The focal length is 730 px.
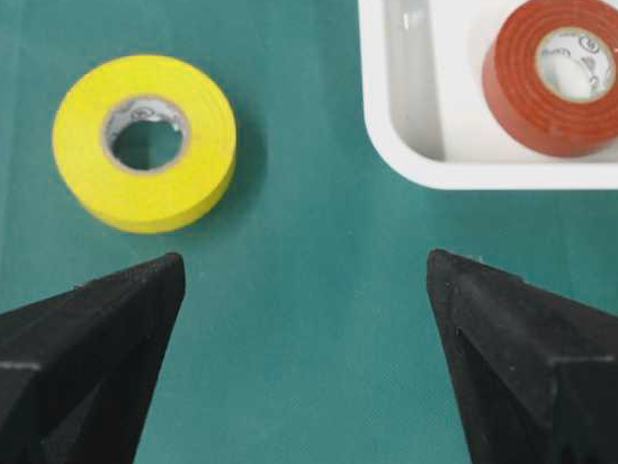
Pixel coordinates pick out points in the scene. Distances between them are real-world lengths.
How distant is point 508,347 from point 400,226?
0.692ft

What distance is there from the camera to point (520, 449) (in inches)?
4.58

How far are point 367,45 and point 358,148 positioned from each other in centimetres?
4.8

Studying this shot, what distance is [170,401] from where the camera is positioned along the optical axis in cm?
28.5

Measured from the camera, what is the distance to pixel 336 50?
0.336 meters

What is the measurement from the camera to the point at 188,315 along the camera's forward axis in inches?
11.64

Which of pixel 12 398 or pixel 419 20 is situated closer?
pixel 12 398

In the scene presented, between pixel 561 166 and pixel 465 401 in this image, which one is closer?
pixel 465 401

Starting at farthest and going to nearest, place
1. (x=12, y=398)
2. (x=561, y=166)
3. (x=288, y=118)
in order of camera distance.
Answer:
(x=288, y=118) > (x=561, y=166) > (x=12, y=398)

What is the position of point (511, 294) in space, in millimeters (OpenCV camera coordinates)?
(33, 10, 118)

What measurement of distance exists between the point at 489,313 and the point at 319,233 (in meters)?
0.200

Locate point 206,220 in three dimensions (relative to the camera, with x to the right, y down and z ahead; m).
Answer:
(-0.043, -0.005, 0.308)

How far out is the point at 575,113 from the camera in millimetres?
311

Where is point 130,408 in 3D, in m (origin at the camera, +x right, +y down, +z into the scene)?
(-0.031, 0.030, 0.126)

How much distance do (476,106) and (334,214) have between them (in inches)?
3.25

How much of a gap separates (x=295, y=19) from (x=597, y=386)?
0.932 ft

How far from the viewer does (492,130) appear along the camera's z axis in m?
0.327

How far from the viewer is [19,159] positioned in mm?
309

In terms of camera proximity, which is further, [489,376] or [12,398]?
[489,376]

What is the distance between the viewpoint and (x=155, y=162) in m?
0.312

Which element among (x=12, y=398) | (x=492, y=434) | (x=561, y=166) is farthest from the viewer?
(x=561, y=166)

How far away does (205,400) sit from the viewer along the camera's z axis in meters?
0.287

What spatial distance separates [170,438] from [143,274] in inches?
6.54
